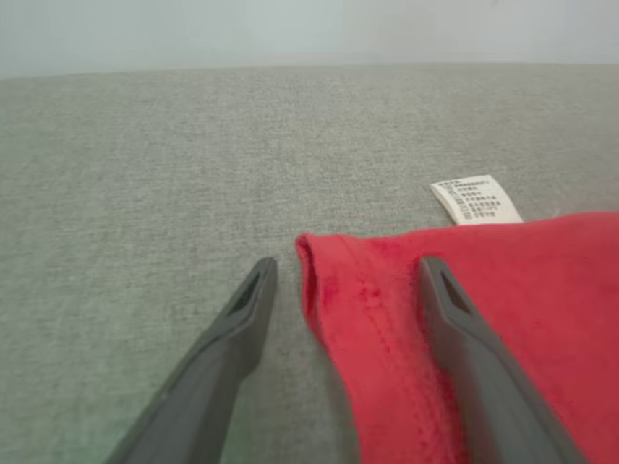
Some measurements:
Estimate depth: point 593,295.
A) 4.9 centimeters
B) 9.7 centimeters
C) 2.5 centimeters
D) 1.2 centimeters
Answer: B) 9.7 centimeters
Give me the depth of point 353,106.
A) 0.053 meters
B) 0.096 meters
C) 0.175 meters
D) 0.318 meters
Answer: C) 0.175 meters
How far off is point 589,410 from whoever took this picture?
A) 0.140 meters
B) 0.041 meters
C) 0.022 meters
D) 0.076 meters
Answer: D) 0.076 meters
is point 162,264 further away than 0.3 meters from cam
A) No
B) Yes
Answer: A) No
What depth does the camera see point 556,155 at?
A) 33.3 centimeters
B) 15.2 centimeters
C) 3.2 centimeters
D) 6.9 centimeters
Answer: B) 15.2 centimeters
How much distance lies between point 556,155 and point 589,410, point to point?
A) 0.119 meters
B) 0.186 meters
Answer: A) 0.119 meters
